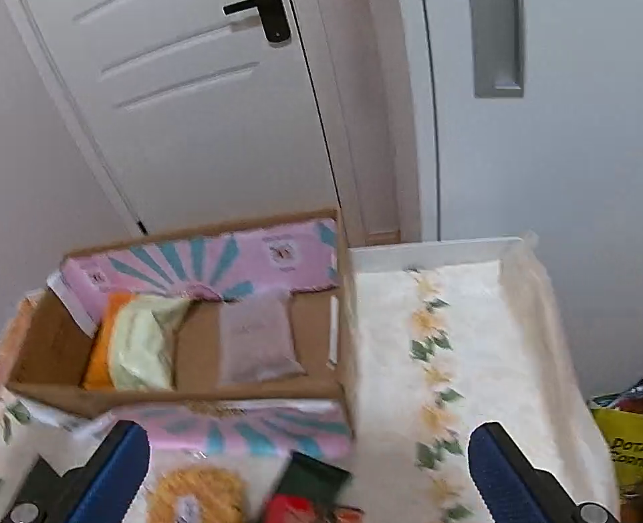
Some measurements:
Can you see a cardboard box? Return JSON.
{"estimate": true}
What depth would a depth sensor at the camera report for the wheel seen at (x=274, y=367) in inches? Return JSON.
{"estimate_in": null}
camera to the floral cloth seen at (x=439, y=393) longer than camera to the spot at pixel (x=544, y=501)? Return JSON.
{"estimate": true}
